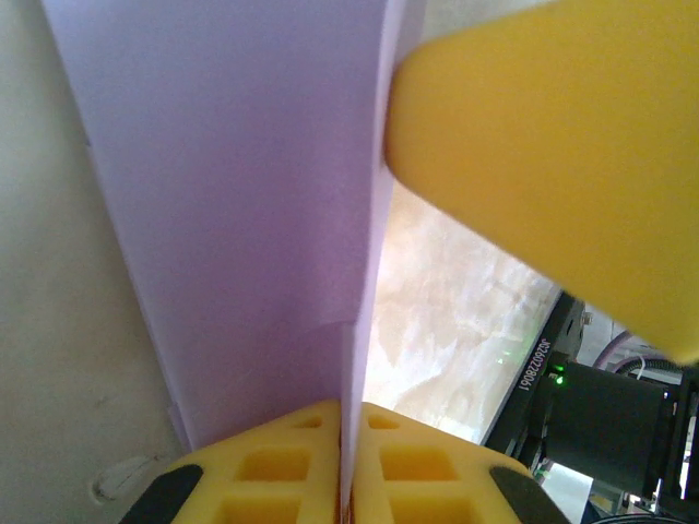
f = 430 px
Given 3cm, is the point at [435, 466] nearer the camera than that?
No
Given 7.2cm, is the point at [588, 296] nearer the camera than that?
Yes
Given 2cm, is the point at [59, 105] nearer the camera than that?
No
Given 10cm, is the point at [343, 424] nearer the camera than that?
Yes
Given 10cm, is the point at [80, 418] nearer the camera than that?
Yes
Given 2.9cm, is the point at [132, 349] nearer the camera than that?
No
